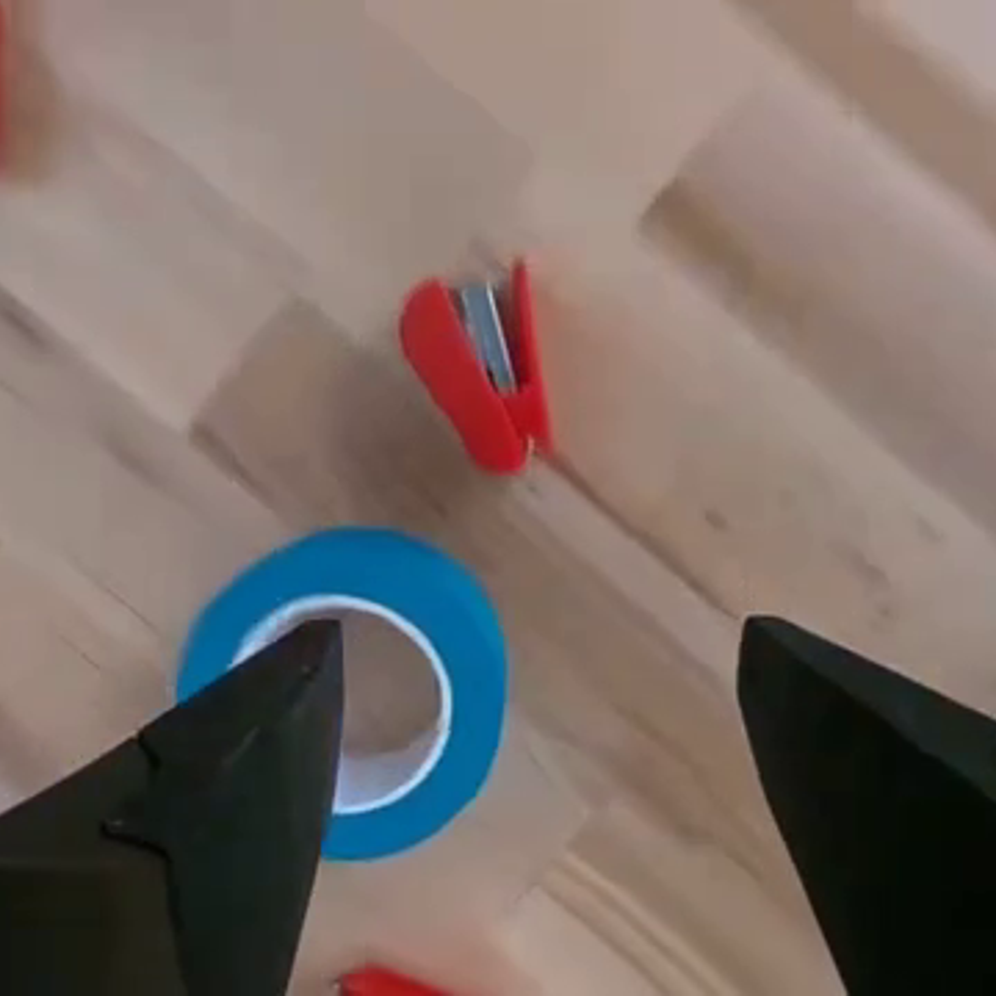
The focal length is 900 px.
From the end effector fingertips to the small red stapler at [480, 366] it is 3 in.
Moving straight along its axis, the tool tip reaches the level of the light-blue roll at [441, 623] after 2 in.
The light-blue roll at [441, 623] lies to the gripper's left.
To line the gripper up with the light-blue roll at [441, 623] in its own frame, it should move 1 in left and 1 in down.
